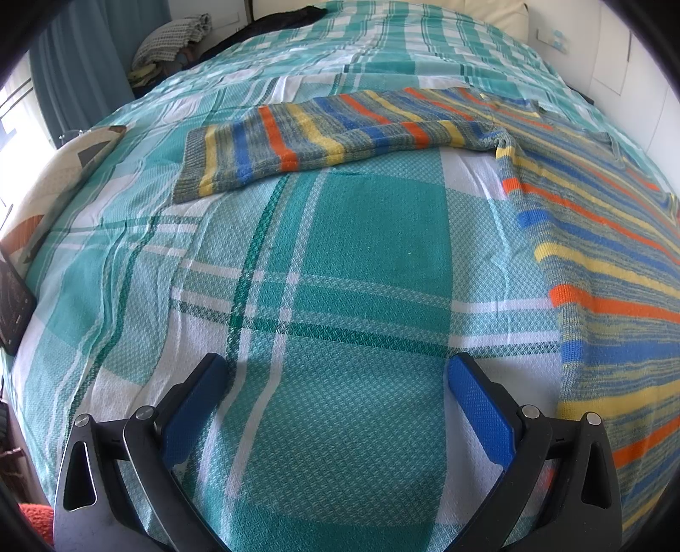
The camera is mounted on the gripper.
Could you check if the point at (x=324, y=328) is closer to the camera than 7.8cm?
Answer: No.
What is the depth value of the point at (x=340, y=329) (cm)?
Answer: Roughly 9.8cm.
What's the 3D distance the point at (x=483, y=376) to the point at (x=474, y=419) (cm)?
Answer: Roughly 1.5cm.
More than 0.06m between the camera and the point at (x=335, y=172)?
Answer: Yes.
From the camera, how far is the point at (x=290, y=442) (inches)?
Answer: Roughly 3.0in.
